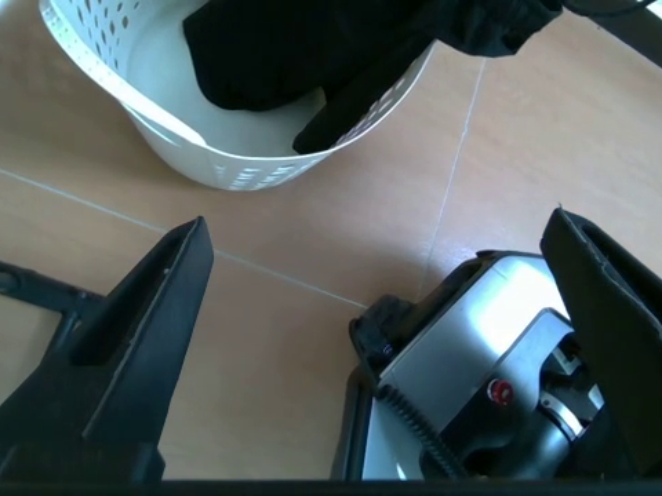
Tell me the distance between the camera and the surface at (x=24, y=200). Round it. roughly 26 inches
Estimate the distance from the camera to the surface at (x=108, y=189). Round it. roughly 27 inches
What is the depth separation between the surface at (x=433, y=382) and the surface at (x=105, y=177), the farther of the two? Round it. roughly 5 inches
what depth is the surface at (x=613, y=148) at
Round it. roughly 42 inches
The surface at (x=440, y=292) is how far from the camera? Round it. roughly 25 inches
